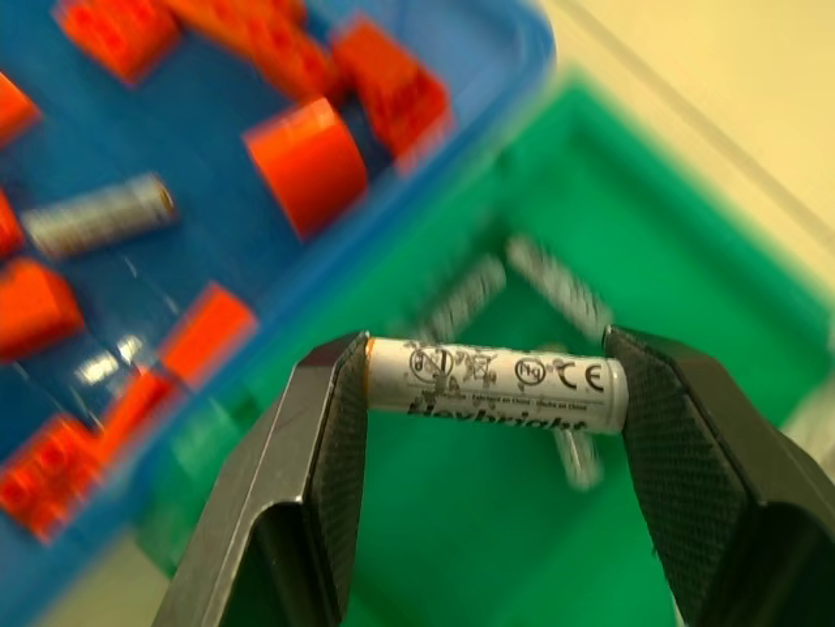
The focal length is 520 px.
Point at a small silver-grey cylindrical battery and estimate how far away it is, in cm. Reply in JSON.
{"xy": [106, 216], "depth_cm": 17.6}
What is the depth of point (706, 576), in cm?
6.3
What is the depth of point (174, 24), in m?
0.20
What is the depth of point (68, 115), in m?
0.19
